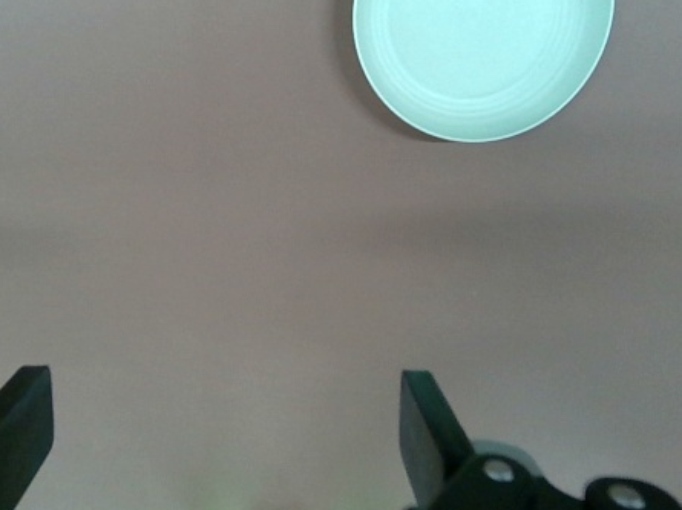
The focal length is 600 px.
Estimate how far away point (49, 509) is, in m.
0.670
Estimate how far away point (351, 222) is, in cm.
57.7
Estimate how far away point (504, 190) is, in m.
0.568
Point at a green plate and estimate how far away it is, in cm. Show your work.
Position in the image: (483, 16)
Edges: (354, 7), (613, 7)
Size in pixels = 613 - 354 = 259 px
Real size ≈ 22.5 cm
Depth = focal length × real size / size in pixels = 600 × 22.5 / 259 = 52.1 cm
